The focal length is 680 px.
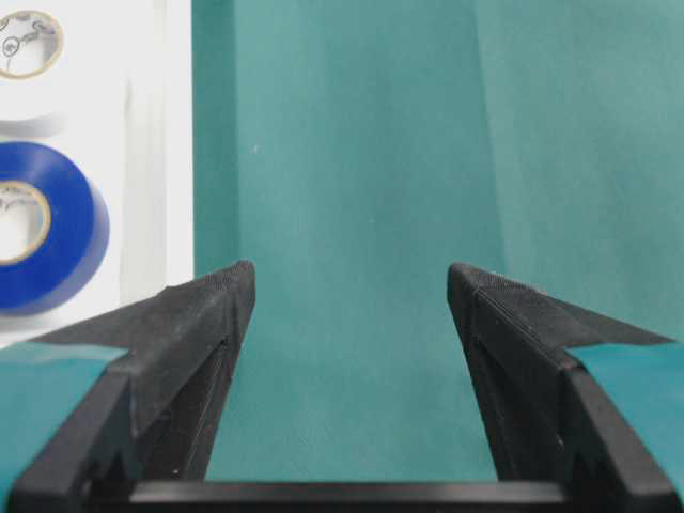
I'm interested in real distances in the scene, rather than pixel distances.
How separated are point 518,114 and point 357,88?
0.251 ft

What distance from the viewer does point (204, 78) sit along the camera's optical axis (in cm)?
32.7

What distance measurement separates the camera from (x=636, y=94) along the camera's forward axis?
12.55 inches

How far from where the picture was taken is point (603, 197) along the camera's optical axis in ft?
1.00

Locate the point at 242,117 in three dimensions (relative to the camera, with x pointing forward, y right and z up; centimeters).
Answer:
(32.0, -4.2, 6.3)

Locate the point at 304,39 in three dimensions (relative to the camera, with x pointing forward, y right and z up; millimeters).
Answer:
(332, -13, 104)

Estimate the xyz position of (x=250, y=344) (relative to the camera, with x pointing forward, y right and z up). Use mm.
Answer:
(289, -34, -40)

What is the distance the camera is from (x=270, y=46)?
0.33 m

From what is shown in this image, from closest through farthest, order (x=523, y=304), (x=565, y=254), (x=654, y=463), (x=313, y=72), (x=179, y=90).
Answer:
(x=654, y=463) → (x=523, y=304) → (x=179, y=90) → (x=565, y=254) → (x=313, y=72)

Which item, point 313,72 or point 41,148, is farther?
point 313,72

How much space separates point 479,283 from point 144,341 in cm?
6.9

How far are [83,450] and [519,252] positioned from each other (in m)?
0.25

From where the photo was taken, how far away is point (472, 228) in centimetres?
30.2

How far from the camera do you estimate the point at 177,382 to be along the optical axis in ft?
0.36

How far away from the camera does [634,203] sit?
0.30 metres

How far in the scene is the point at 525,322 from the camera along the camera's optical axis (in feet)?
0.38

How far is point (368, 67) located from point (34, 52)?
15.5cm

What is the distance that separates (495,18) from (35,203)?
231mm

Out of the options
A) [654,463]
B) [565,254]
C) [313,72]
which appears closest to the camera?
[654,463]

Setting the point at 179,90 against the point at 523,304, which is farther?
the point at 179,90

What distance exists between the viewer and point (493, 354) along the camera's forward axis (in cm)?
12.8

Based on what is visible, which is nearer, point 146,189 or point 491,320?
point 491,320
